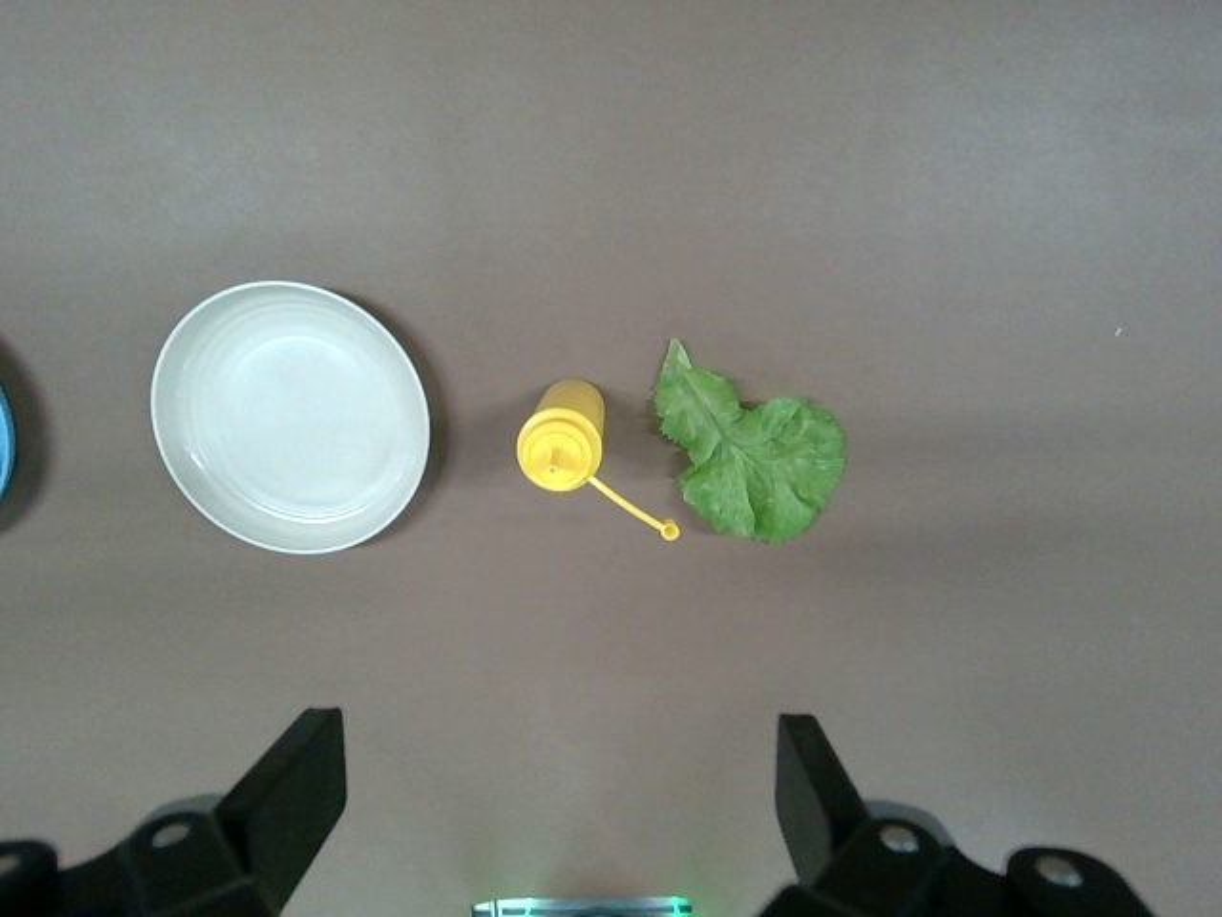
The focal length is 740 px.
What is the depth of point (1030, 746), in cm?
61.7
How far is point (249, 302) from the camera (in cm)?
51.2
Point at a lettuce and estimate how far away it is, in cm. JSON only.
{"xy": [751, 449], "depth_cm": 53.7}
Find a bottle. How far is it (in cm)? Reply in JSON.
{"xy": [562, 438], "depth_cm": 39.7}
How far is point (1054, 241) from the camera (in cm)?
51.3
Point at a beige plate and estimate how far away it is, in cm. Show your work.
Position in the image: (293, 417)
Edge pixels: (151, 417), (428, 417)
Apparent span = 428 − 151 = 277 px
Actual span ≈ 19.9 cm
Depth = focal length × actual span / apparent span = 740 × 19.9 / 277 = 53.2 cm
